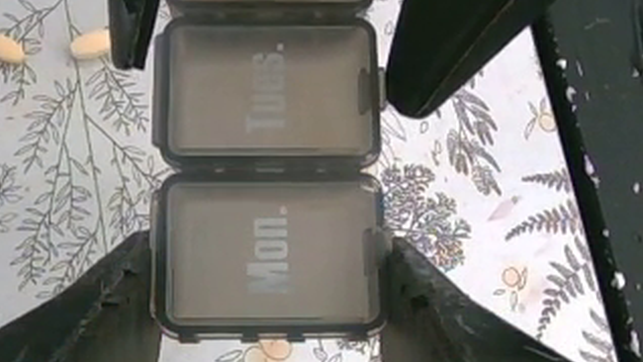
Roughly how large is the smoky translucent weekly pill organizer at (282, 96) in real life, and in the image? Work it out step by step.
Actual size ≈ 4.0 cm
Opposite edges: (154, 95), (381, 95)
Apparent size = 381 - 154 = 227 px
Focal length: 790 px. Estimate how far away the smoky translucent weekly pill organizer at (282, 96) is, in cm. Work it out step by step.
Depth = focal length · actual size / apparent size = 790 · 4.0 / 227 = 13.9 cm
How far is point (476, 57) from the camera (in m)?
0.120
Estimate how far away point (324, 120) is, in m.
0.138
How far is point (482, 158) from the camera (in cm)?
33.9
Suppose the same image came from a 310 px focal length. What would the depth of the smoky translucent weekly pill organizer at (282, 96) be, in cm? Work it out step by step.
Depth = focal length · actual size / apparent size = 310 · 4.0 / 227 = 5.5 cm
